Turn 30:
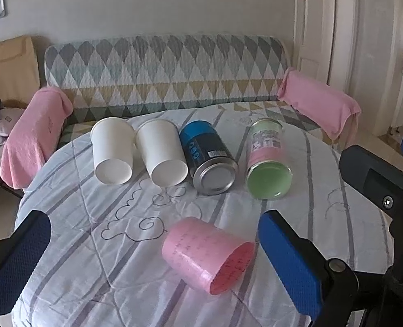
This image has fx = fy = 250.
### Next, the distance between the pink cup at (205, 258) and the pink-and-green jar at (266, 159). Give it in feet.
approx 0.5 ft

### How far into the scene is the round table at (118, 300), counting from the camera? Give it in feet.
That's 0.7 ft.

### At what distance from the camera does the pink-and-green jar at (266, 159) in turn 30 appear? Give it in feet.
That's 1.0 ft.

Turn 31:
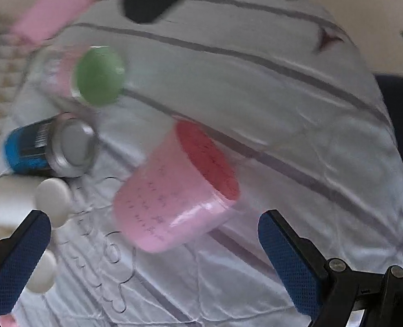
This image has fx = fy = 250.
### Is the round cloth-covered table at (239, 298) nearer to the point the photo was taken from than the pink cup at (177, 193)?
Nope.

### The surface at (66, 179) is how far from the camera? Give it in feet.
The surface at (66, 179) sits about 0.8 ft away.

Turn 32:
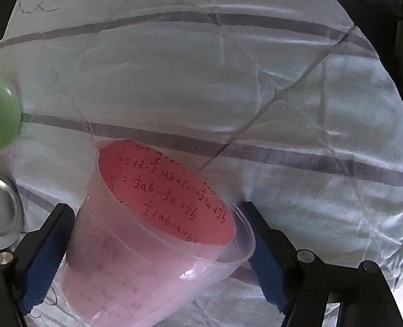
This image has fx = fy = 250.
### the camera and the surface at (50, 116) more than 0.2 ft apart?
Yep.

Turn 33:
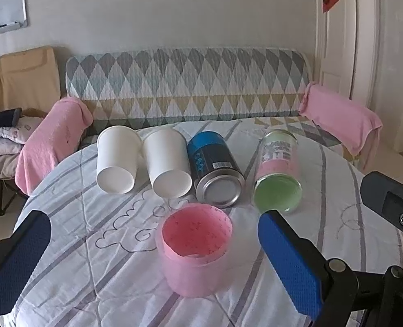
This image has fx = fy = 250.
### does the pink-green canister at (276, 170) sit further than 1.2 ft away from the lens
Nope.

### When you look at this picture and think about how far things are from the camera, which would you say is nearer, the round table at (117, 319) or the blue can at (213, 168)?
The round table is nearer the lens.

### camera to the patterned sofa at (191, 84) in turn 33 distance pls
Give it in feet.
Approximately 4.5 ft.

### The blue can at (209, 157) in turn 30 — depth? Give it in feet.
About 1.0 ft from the camera.

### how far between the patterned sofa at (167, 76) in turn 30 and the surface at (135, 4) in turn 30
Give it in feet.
Around 1.6 ft.

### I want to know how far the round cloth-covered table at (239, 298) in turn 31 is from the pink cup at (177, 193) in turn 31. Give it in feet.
Just about 0.3 ft.

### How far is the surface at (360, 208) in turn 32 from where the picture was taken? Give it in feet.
The surface at (360, 208) in turn 32 sits about 0.3 ft away.

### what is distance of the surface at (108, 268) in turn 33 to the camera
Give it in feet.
The depth is 0.7 ft.

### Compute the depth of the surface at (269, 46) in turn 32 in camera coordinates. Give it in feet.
The surface at (269, 46) in turn 32 sits about 0.4 ft away.

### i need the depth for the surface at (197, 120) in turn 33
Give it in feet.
The surface at (197, 120) in turn 33 sits about 4.6 ft away.

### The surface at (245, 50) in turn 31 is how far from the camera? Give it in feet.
Looks like 0.6 ft.

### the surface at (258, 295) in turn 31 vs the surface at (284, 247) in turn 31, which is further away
The surface at (258, 295) in turn 31 sits farther back.

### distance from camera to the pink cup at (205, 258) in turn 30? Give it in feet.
Depth: 0.6 ft.

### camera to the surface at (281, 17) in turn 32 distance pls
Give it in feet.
It's 0.4 ft away.

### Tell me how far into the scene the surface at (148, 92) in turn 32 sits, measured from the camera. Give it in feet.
Maybe 0.4 ft.

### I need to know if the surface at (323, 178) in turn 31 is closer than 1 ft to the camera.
Yep.

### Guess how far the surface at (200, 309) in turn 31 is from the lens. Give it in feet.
About 0.5 ft.

